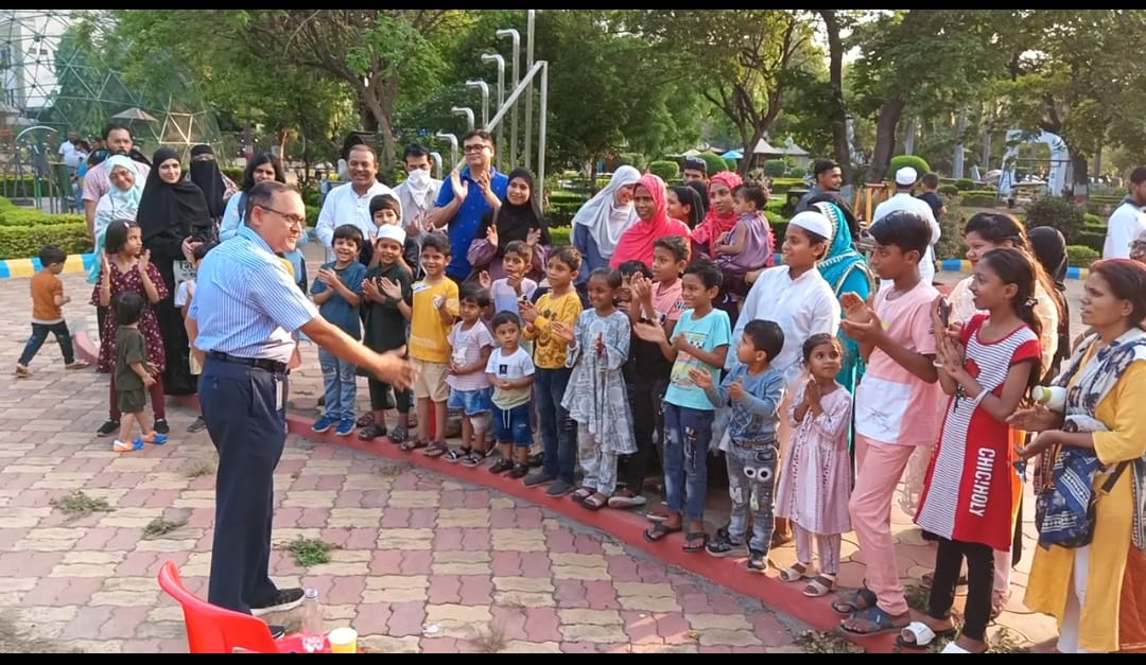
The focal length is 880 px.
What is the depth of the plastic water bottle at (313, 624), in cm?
340.6
